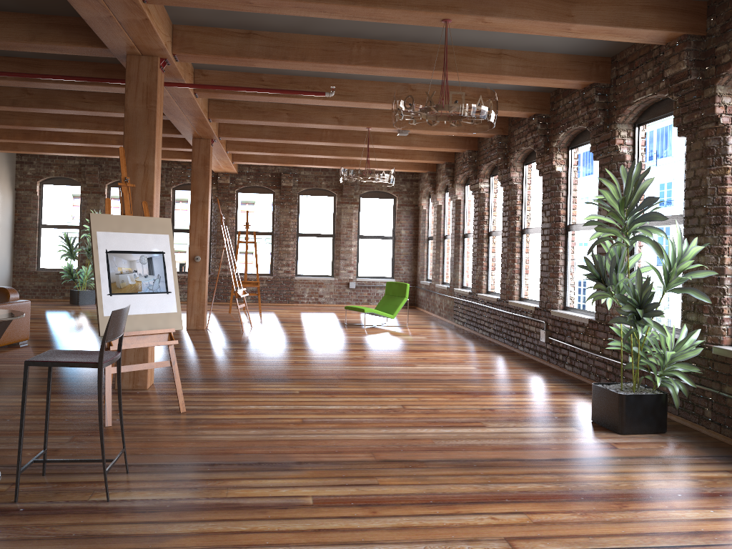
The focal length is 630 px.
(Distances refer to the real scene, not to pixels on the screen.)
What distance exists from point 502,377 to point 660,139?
2.93 m

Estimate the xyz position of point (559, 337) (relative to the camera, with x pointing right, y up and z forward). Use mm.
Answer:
(2302, -1093, 7538)

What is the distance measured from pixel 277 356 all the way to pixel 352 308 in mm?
3497

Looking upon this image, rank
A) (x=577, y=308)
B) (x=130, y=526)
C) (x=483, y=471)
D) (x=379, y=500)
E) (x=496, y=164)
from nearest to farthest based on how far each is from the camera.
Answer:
(x=130, y=526) → (x=379, y=500) → (x=483, y=471) → (x=577, y=308) → (x=496, y=164)

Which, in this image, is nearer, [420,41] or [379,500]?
[379,500]

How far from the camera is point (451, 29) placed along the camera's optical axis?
580 centimetres

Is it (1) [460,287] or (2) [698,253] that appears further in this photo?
(1) [460,287]

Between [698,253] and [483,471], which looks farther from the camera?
[698,253]

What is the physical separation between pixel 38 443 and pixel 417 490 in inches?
99.6

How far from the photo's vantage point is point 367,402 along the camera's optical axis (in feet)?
18.4

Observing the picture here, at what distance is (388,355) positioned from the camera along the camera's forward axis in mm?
8183

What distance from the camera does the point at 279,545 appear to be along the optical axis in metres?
2.84

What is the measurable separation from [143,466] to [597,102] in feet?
17.5

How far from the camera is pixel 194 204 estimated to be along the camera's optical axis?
1018 centimetres

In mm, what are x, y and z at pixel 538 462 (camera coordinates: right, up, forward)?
(1119, -1406, 4104)

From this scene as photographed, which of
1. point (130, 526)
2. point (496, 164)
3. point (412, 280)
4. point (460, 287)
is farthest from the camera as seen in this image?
point (412, 280)

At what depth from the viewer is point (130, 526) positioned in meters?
2.98

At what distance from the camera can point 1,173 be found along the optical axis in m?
13.6

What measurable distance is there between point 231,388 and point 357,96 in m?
3.71

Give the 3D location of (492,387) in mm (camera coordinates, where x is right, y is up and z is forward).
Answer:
(1278, -1436, 6381)

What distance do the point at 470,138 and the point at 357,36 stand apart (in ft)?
16.8

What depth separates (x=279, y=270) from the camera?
15.1m

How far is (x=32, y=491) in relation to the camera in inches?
133
